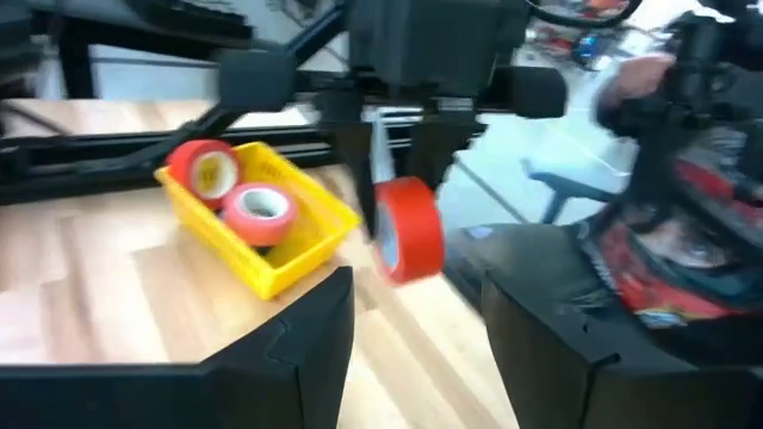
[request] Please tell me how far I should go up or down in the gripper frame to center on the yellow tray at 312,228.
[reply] down by 8.0 centimetres
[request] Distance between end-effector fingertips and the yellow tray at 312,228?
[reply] roughly 27.4 centimetres
